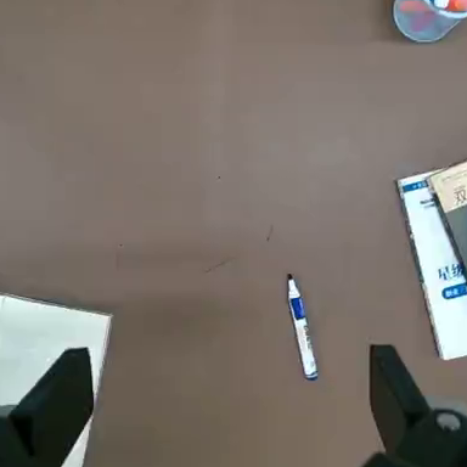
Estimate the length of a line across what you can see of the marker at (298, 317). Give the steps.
True span ≈ 13.7 cm
Opposite edges: (289, 274), (312, 379)
Span in pixels = √((312 − 289)² + (379 − 274)²) = 107 px
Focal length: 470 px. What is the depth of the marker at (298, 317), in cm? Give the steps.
Depth = focal length × true span ÷ span in pixels = 470 × 13.7 ÷ 107 = 60.2 cm
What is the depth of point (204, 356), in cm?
60.6
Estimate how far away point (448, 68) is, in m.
0.620
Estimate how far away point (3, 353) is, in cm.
59.2
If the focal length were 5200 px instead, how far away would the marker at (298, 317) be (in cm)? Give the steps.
Depth = focal length × true span ÷ span in pixels = 5200 × 13.7 ÷ 107 = 665.8 cm
